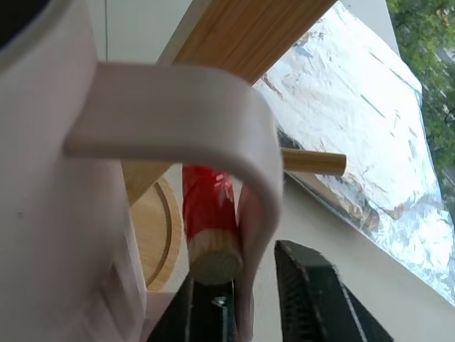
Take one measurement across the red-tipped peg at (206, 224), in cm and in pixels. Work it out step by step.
Real span ≈ 1.0 cm
Opposite edges: (185, 227), (236, 220)
Apparent span = √((236 - 185)² + (227 - 220)²) = 51 px
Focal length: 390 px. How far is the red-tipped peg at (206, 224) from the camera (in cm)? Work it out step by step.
Depth = focal length × real span / apparent span = 390 × 1.0 / 51 = 7.6 cm
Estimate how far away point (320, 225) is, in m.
0.351
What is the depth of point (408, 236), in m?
0.374
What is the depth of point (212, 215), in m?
0.076
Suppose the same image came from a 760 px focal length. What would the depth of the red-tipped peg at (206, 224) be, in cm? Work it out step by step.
Depth = focal length × real span / apparent span = 760 × 1.0 / 51 = 14.9 cm
